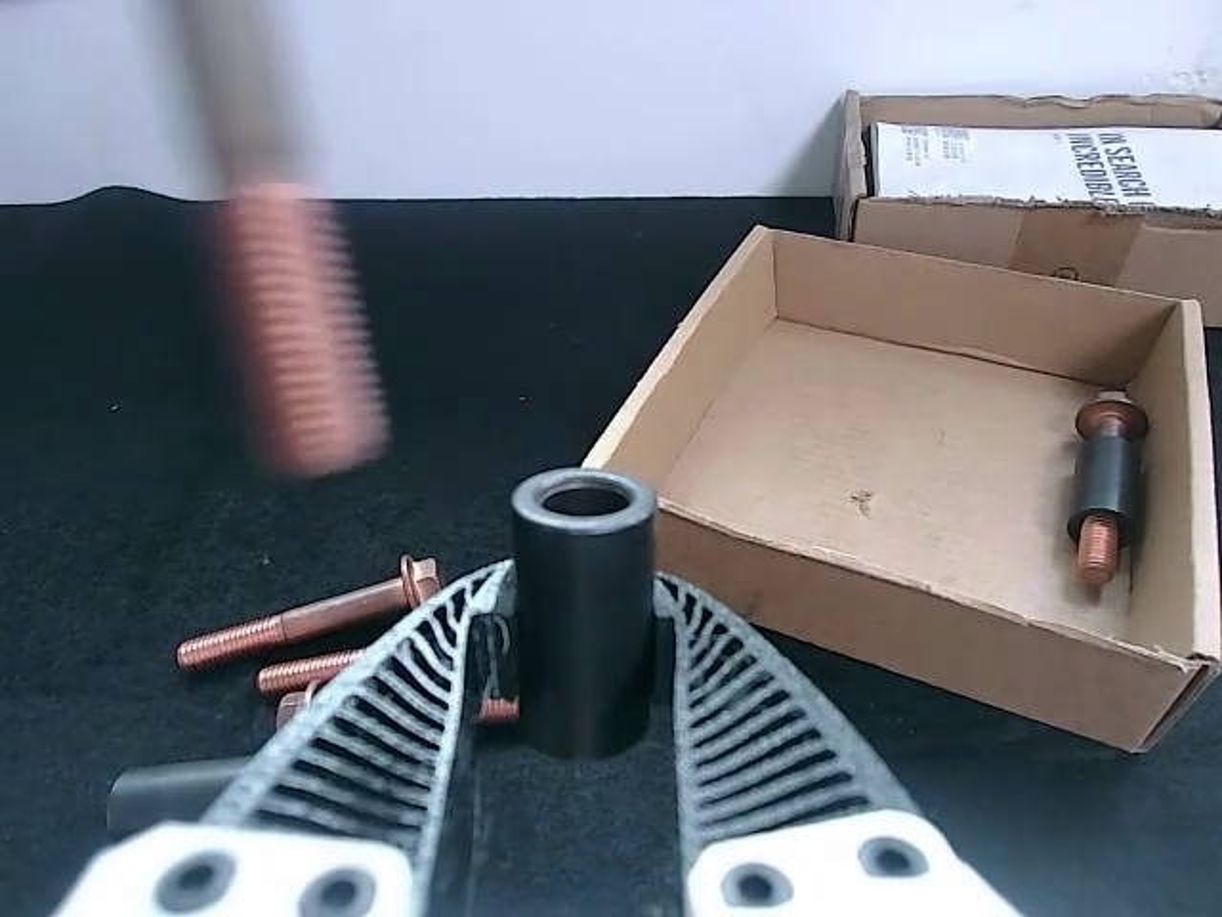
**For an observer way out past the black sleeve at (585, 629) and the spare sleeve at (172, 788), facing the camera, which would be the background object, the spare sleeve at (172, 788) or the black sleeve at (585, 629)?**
the black sleeve

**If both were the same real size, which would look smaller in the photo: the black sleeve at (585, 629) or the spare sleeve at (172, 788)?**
the spare sleeve

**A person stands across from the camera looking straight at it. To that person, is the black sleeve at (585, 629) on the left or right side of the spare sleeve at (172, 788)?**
left

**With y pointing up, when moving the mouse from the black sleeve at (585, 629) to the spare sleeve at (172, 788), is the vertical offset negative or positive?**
negative

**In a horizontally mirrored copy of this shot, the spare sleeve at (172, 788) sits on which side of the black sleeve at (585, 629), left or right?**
right

